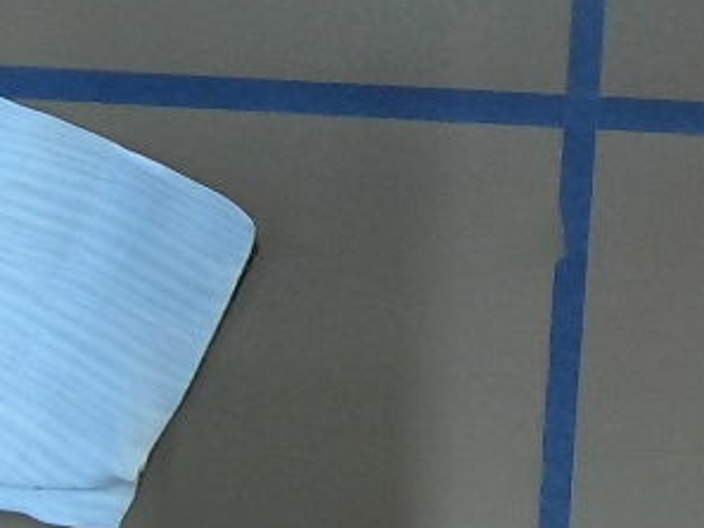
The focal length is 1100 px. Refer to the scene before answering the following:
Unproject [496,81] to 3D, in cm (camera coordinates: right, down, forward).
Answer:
(4.4, -5.5, 33.6)

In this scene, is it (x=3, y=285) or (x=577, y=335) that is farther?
(x=3, y=285)

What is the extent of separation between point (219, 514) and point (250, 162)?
0.111m

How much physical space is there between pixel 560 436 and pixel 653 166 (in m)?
0.087

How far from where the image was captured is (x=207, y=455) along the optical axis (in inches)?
13.75

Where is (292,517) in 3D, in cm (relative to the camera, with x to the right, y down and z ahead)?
(-1.9, 7.9, 34.3)

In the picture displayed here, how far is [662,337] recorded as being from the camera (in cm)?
32.4

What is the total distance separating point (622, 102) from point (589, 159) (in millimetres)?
20

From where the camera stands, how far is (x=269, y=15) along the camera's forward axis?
1.148ft

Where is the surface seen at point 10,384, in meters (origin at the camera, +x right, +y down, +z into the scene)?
(-0.106, 0.039, 0.359)

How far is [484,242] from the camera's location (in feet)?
1.100

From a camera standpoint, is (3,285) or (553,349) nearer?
(553,349)

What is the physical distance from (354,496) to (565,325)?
0.085 meters

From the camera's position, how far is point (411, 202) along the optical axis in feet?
1.115

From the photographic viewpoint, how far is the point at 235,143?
0.351 metres

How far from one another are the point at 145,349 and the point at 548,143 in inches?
5.52

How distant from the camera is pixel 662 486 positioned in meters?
0.323

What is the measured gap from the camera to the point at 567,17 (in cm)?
33.3

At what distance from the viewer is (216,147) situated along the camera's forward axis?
1.154 ft

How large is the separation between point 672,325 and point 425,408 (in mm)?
80
